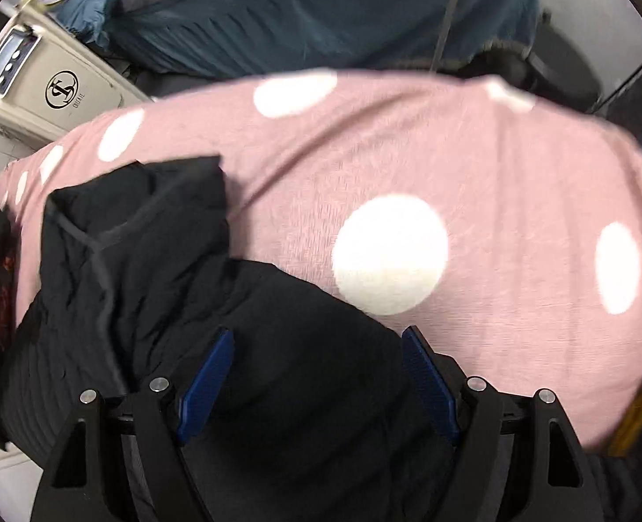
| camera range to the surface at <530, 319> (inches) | 4.8 |
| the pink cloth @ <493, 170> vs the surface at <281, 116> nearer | pink cloth @ <493, 170> |
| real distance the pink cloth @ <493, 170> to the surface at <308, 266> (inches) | 5.1 |
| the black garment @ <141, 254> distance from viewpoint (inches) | 4.9 |
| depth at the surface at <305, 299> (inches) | 5.1 |
